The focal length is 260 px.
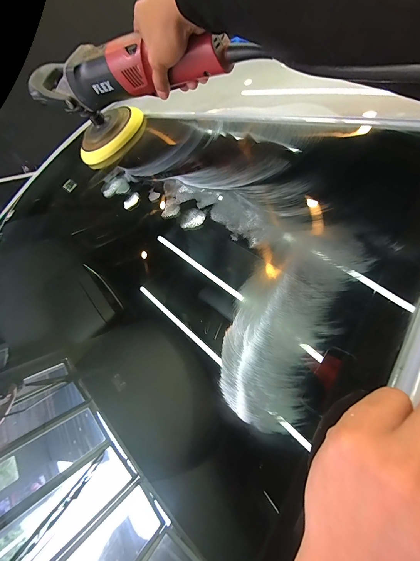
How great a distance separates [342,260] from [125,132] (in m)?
0.501

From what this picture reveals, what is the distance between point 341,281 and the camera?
20.3cm

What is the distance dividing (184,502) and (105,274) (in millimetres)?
1173

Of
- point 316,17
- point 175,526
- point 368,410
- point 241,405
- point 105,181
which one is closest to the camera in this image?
point 368,410

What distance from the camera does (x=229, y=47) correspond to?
315 millimetres

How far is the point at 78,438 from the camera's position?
6.831ft

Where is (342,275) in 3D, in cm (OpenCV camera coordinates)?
(10.3, -0.4, 20.4)

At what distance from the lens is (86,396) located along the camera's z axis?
166.7cm

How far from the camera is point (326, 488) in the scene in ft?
0.376

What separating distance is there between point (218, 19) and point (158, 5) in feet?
0.246

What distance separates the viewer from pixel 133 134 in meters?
0.530

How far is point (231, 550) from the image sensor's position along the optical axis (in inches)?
42.25

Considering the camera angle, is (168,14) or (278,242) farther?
(168,14)

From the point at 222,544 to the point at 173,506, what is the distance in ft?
0.808

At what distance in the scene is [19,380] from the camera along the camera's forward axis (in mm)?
1933

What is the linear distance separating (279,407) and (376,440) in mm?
86

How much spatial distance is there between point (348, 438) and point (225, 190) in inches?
10.15

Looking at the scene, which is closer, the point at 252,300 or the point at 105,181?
the point at 252,300

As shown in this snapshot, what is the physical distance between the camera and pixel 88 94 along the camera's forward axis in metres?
0.428

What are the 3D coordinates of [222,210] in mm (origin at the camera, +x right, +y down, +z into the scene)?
(14, -77, 287)

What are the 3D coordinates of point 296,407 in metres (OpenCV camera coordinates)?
(0.059, 0.087, 0.179)

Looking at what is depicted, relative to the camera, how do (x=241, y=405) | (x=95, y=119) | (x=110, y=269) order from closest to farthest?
(x=241, y=405) → (x=95, y=119) → (x=110, y=269)

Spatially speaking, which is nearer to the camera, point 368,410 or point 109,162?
point 368,410
